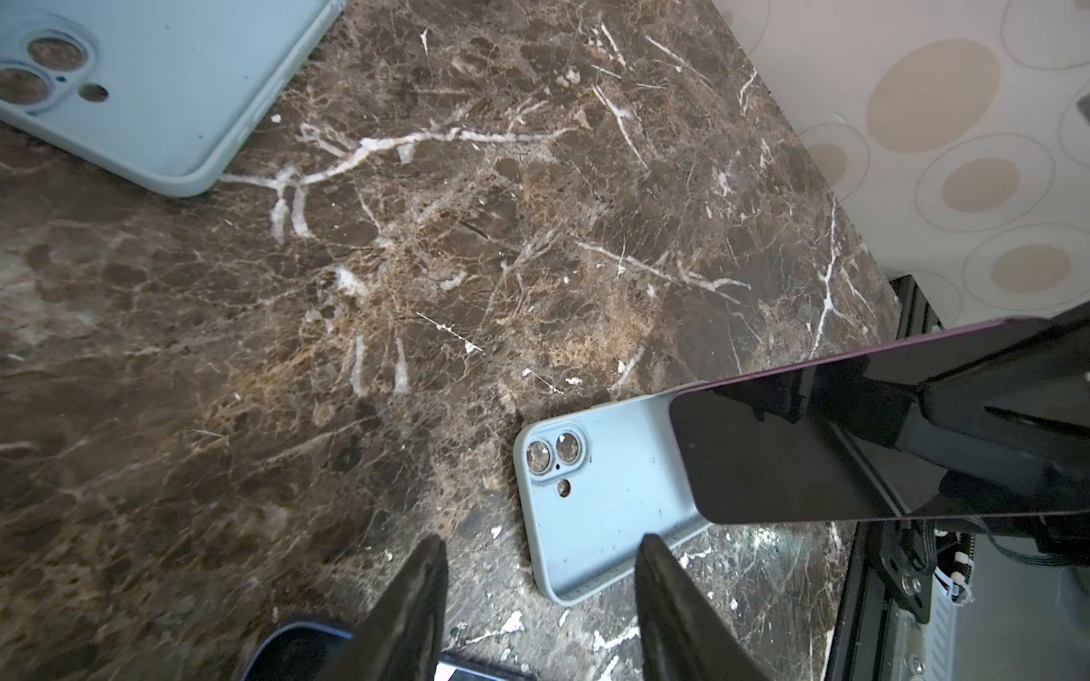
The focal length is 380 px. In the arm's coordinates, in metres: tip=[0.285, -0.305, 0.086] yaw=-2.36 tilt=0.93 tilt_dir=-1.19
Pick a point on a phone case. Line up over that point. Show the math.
Phone case: pixel (622, 480)
Where the gripper would land: (449, 535)
Error right in the picture ≈ 0.091 m
Error up in the picture ≈ 0.021 m
Picture right, in the arm's axes = (cos(yaw), sin(yaw)) = (cos(-2.36), sin(-2.36)) = (-0.710, -0.704)
Picture up, in the arm's axes = (-sin(yaw), cos(yaw)) = (0.704, -0.710)
Move = error right × picture right + error up × picture up = 0.091 × (-0.710, -0.704) + 0.021 × (0.704, -0.710) = (-0.050, -0.079) m
New position = tip + move = (0.285, -0.305) + (-0.050, -0.079) = (0.235, -0.384) m
Length of the move = √((-0.050)² + (-0.079)²) = 0.093 m
Lined up before moving (within 0.02 m)? 0.093 ≥ 0.02, so no
